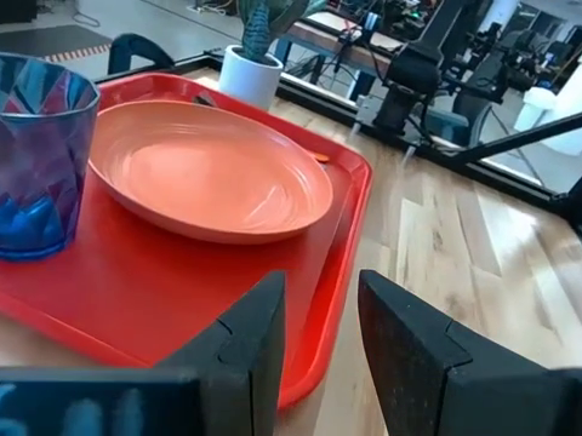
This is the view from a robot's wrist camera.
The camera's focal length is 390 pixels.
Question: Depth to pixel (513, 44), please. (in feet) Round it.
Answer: It's about 6 ft away.

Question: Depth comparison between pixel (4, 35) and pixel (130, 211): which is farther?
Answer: Pixel (4, 35), I'd say.

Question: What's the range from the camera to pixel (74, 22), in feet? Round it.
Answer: 11 ft or so.

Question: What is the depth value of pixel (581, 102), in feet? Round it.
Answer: The depth is 12 ft.

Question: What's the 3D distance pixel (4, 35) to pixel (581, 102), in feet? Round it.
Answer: Roughly 16 ft in a straight line.

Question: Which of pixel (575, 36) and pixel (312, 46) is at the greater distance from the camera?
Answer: The more distant is pixel (575, 36).

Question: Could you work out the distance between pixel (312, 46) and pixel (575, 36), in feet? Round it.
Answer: Just about 13 ft.

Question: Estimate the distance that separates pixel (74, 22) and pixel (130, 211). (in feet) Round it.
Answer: Just about 13 ft.

